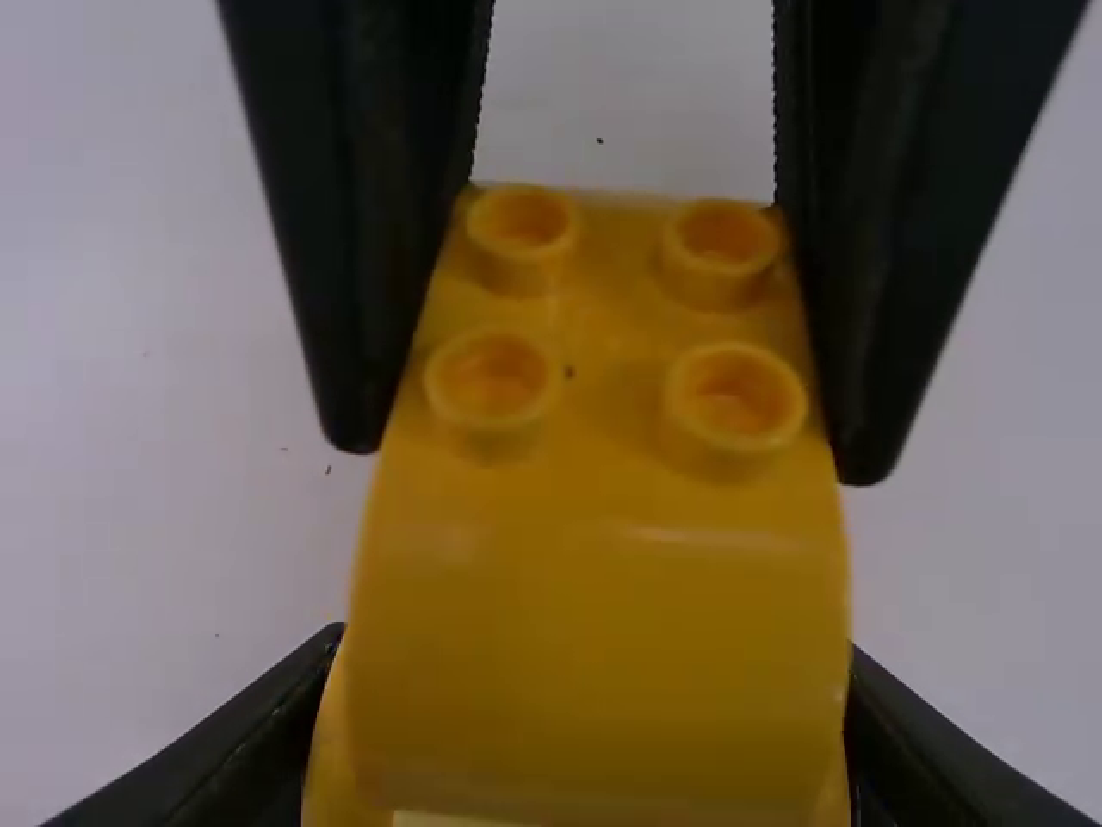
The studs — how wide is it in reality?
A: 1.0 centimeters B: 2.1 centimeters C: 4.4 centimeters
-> A
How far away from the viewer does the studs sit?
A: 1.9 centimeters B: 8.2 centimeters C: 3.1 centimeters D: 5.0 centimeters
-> D
